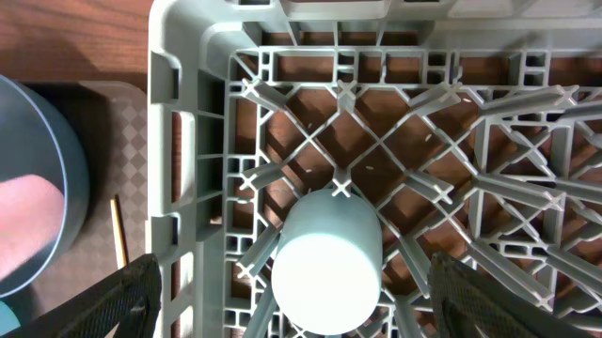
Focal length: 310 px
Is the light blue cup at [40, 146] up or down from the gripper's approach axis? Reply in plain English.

In the tool frame, the vertical direction toward the light blue cup at [40, 146] is down.

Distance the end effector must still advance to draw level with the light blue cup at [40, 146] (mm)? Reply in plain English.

Projected onto the approach axis, the distance from the fingertips to the light blue cup at [40, 146] comes to 203 mm.

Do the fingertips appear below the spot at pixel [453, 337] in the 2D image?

No.

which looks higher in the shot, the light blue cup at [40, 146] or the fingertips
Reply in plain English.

In the shot, the light blue cup at [40, 146] appears higher than the fingertips.

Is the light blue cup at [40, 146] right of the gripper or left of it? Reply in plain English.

The side of the gripper that the light blue cup at [40, 146] is on is the left.

